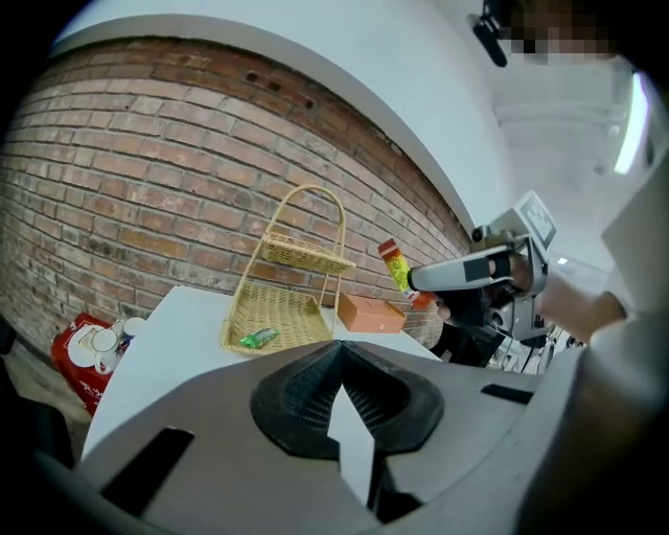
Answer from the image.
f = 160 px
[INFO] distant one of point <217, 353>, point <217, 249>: point <217, 249>
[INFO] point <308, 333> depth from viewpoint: 36 centimetres
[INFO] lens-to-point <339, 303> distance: 58 centimetres
